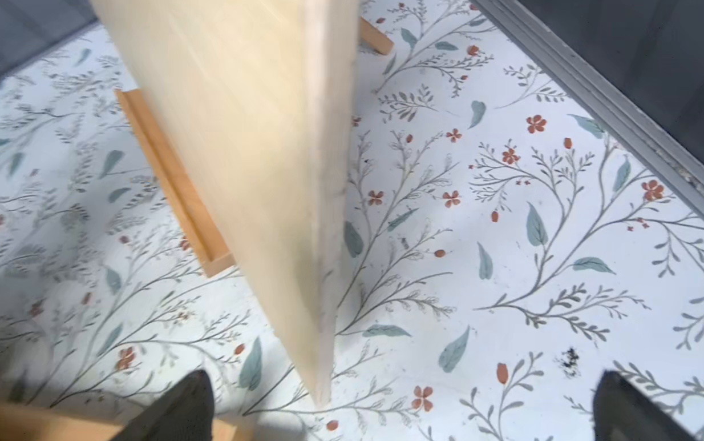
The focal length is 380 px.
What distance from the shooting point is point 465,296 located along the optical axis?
276 mm

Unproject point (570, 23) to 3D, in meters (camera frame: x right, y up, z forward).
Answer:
(0.217, 0.183, 0.337)

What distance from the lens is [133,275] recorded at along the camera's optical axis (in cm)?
37.0

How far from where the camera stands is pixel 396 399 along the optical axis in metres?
0.270

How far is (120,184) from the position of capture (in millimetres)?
414

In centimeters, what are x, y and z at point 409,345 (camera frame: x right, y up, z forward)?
(4.3, -8.1, 27.8)

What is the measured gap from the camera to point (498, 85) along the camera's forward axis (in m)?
0.320

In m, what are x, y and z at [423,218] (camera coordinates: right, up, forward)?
(0.058, 0.003, 0.304)

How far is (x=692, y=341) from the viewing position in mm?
222

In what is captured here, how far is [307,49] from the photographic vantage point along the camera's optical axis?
0.060 m

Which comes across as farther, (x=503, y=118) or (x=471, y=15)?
(x=471, y=15)

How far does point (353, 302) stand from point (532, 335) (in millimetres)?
129

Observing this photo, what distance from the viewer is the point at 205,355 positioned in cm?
32.4

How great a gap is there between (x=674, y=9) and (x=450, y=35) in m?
0.184

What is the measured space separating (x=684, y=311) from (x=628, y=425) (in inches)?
8.63

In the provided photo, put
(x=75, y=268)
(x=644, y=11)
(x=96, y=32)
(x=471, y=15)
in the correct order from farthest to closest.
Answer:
1. (x=96, y=32)
2. (x=75, y=268)
3. (x=471, y=15)
4. (x=644, y=11)

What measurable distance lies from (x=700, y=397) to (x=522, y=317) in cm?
10.8

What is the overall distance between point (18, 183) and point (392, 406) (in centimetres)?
44.3

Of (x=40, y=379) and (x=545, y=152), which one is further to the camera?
(x=40, y=379)

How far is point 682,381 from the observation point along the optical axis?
8.62 inches

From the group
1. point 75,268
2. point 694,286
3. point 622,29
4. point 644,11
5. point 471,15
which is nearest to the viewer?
point 694,286

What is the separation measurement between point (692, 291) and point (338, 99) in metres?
0.286

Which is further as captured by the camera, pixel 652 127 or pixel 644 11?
pixel 652 127
